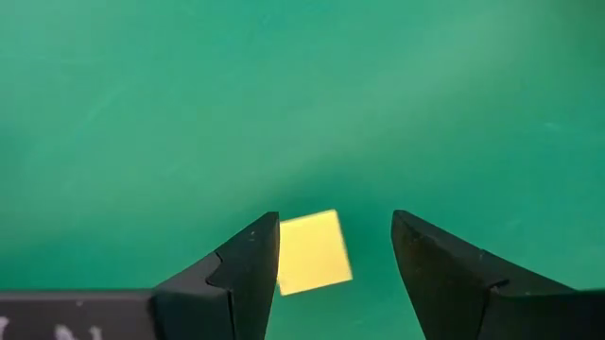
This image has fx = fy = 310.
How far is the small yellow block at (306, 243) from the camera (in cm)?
13.3
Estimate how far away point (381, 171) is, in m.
0.143
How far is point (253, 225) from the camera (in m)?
0.090
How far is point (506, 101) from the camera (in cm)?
14.3
